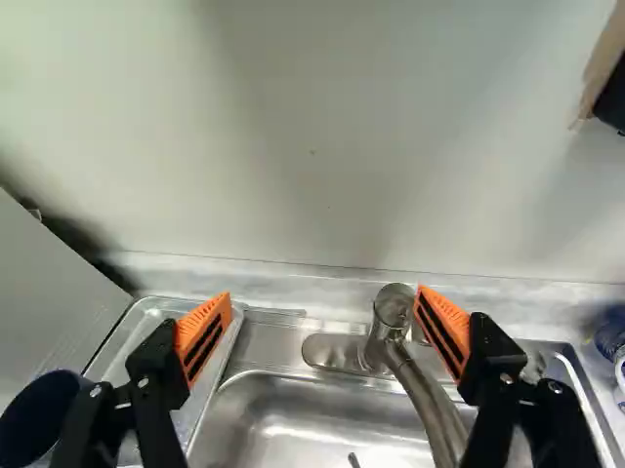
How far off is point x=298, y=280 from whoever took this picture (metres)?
0.412 metres

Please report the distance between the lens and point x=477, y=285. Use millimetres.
367 millimetres

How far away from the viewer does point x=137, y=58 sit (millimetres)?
214 millimetres

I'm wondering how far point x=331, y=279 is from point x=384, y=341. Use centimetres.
14.1 centimetres

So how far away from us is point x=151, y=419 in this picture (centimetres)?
8.9 centimetres

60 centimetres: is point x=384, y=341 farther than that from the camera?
No

